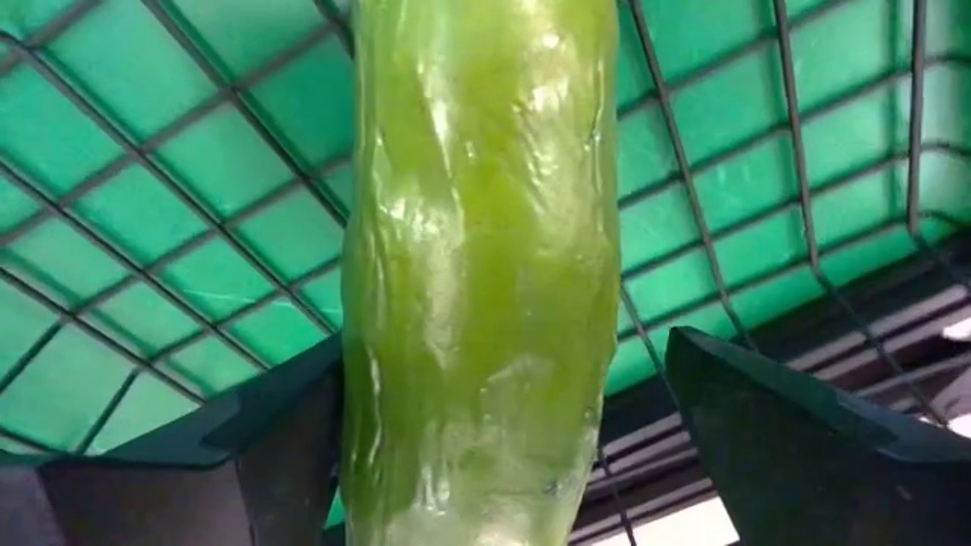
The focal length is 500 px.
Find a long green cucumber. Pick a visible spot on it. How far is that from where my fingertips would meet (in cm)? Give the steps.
Where the fingertips would meet: at (531, 358), depth: about 10.9 cm
Long green cucumber: at (478, 260), depth: about 7.6 cm
Forward = object depth - fingertip depth = 7.6 - 10.9 = -3.3 cm
Right of the fingertips: about -1.1 cm
Down from the fingertips: about -2.1 cm
Straight-line distance = sqrt(forward^2 + right^2 + down^2) = sqrt((-3.3)^2 + (-1.1)^2 + (-2.1)^2) = 4.1 cm
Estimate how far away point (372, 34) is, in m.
0.07
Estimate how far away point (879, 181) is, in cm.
14.3
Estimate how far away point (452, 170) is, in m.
0.07
